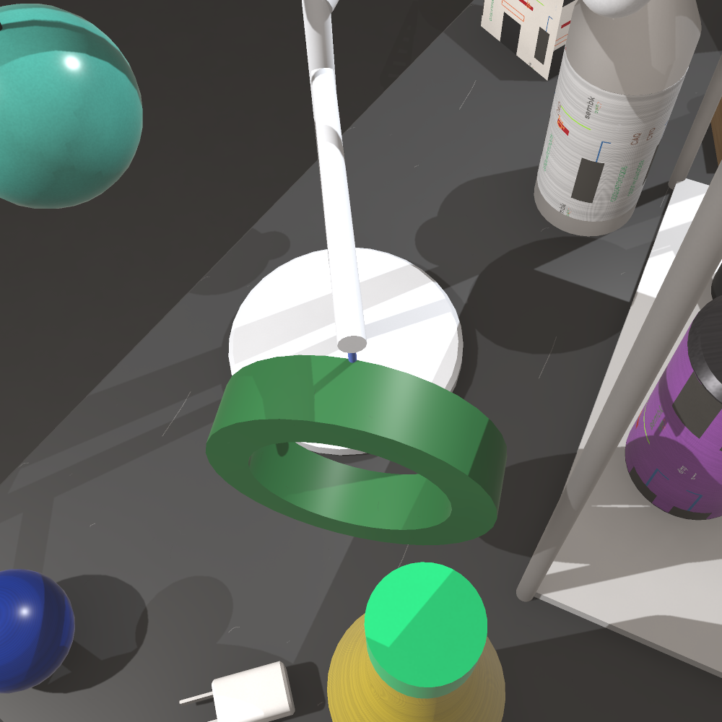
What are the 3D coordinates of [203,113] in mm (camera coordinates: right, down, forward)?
(-310, -489, 1715)

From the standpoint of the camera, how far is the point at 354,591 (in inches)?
17.59

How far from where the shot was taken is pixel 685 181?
56.4 cm

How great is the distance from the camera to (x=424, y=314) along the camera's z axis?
0.512 metres

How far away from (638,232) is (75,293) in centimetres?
117.0

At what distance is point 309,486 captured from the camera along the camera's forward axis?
0.352 meters

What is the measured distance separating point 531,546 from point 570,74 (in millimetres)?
253

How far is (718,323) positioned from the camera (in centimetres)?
36.8

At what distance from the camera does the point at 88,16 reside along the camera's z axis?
1.868 metres

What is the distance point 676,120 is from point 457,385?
26.2 centimetres

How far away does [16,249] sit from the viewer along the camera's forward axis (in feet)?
5.123

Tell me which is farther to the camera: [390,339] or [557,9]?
[557,9]

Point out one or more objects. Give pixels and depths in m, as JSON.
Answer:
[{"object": "plug", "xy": [250, 695], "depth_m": 0.405}, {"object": "bottle", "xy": [418, 654], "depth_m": 0.208}]

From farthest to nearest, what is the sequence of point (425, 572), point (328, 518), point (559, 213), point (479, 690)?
point (559, 213) → point (328, 518) → point (479, 690) → point (425, 572)

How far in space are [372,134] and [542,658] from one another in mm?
361

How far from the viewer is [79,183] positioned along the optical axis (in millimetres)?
284

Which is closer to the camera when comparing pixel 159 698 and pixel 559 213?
pixel 159 698

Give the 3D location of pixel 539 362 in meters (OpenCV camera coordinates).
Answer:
(0.105, 0.001, 0.510)
